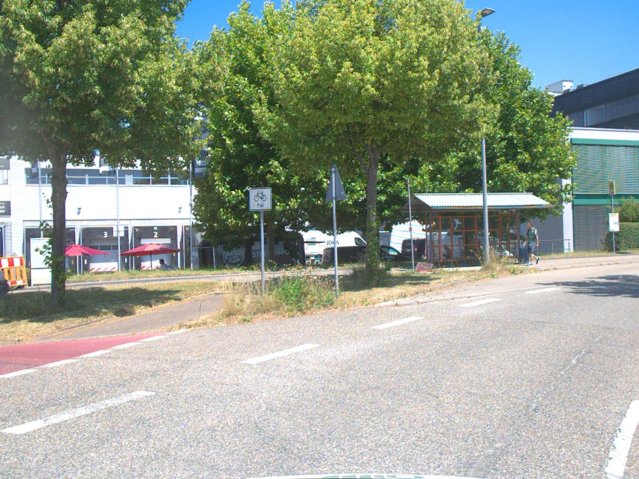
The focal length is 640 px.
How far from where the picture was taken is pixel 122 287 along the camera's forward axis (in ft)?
66.7

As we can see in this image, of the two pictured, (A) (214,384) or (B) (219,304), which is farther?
(B) (219,304)

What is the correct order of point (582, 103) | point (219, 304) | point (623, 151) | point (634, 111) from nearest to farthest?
point (219, 304), point (623, 151), point (634, 111), point (582, 103)

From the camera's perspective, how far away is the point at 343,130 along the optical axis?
16.2 meters

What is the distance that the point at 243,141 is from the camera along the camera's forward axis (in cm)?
2507

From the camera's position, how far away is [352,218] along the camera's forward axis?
28.2 m

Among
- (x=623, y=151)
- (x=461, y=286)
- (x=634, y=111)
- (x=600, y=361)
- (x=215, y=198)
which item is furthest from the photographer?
(x=634, y=111)

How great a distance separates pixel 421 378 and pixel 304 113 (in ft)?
33.3

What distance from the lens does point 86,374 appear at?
7.70 meters

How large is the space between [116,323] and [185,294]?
3.91 meters

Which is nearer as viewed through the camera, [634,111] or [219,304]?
[219,304]

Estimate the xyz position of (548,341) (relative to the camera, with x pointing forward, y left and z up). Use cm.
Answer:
(884, -317, -134)

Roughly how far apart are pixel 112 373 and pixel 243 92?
59.0 ft

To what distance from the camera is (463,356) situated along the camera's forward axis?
7841mm

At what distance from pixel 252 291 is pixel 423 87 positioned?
19.1 ft

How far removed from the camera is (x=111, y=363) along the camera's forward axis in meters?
8.55

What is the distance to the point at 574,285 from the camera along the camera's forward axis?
16.5m

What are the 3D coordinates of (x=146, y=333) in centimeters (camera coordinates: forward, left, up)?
(1169, 311, -162)

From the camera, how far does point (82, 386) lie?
276 inches

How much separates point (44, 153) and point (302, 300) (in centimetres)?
674

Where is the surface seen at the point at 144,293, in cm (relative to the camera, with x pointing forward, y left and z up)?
(1825, 490, -144)

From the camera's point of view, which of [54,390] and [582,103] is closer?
[54,390]

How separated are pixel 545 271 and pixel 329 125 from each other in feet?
31.7
